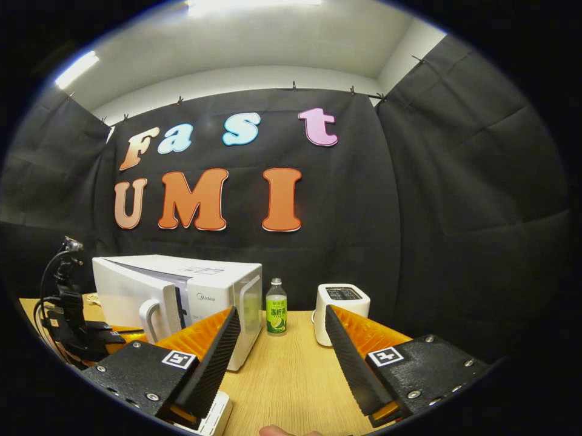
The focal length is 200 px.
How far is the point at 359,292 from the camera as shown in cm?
48.2

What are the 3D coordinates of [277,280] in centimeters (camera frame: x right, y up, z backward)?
(-3.6, -20.2, -52.4)

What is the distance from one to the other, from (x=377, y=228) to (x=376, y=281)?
251 millimetres

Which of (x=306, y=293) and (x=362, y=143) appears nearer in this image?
(x=306, y=293)

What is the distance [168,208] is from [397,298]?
3.671 feet

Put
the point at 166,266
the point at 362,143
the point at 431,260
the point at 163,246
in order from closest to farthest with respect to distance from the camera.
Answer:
the point at 166,266, the point at 431,260, the point at 163,246, the point at 362,143

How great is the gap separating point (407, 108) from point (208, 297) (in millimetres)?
1162

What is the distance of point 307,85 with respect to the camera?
890 millimetres

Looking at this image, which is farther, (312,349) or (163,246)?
(163,246)

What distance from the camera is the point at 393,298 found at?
0.683 meters

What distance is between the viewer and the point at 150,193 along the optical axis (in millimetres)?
742

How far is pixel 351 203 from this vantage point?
0.769 metres

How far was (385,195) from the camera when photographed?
2.498 ft

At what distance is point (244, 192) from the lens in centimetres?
76.4

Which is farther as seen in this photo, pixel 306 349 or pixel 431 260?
pixel 431 260

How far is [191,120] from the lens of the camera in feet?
2.661

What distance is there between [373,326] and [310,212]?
0.664 metres

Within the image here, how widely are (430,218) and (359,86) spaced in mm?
990

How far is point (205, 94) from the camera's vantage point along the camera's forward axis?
868 mm

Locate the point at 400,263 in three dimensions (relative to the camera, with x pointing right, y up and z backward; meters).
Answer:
(0.483, -0.222, -0.722)

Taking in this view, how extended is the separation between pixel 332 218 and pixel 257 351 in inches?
23.57

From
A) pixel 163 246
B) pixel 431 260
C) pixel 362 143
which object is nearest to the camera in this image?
pixel 431 260

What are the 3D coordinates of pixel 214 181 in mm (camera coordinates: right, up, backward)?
(-326, 177, -764)
